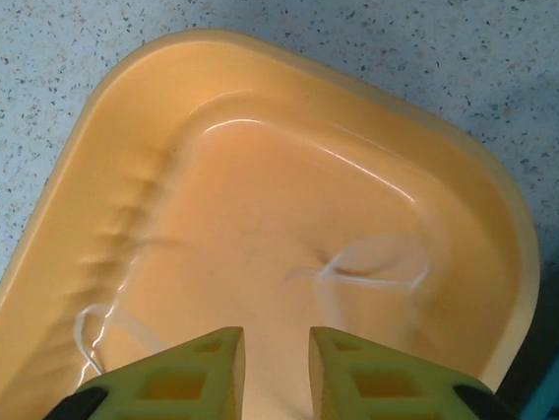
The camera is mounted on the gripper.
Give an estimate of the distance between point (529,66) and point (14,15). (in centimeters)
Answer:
28.5
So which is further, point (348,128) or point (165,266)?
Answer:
point (165,266)
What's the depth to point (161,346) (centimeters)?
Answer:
19.7
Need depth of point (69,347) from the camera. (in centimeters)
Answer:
19.2
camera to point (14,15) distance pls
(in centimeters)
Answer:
22.7
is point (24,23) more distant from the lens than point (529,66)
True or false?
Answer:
true
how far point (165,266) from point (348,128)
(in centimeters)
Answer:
11.5
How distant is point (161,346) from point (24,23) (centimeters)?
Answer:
20.8
